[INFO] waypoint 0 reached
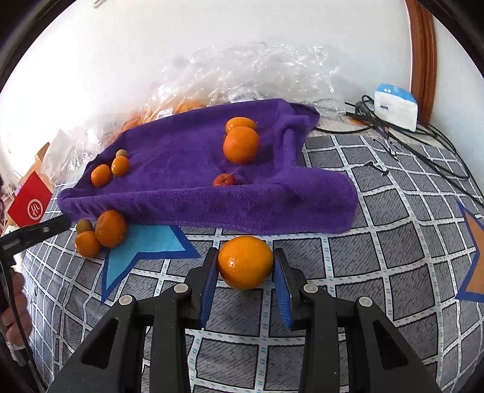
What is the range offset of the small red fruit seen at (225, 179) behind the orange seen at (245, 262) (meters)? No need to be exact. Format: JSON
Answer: {"value_m": 0.06}
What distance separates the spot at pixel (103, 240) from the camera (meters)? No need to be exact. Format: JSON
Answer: {"value_m": 0.15}
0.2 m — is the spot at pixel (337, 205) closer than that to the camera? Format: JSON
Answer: {"value": true}
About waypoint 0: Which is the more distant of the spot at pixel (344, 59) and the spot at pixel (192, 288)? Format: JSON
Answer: {"value": "spot at pixel (344, 59)"}
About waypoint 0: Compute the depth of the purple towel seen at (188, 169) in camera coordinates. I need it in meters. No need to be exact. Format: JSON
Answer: {"value_m": 0.22}
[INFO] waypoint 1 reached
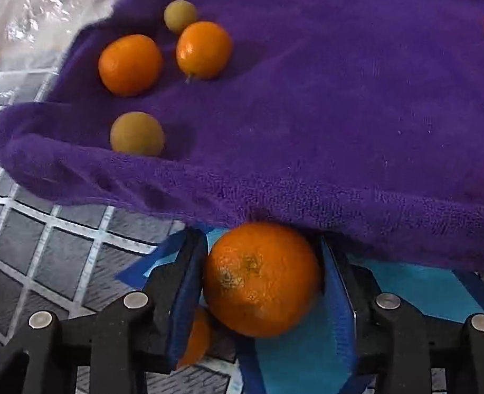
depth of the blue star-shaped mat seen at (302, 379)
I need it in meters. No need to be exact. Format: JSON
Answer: {"value_m": 0.11}
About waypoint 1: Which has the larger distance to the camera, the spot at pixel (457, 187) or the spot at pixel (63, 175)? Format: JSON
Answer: {"value": "spot at pixel (63, 175)"}
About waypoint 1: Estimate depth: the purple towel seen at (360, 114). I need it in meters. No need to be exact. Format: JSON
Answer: {"value_m": 0.14}
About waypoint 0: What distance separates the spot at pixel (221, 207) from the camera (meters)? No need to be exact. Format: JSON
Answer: {"value_m": 0.14}
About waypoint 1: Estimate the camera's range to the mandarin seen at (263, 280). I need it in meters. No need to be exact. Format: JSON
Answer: {"value_m": 0.10}
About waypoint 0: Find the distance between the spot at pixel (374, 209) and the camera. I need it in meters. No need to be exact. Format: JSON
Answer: {"value_m": 0.14}
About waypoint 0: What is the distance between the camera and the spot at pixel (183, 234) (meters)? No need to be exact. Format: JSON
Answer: {"value_m": 0.16}
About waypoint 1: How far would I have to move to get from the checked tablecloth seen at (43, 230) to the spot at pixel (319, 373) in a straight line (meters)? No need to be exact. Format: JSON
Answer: {"value_m": 0.16}
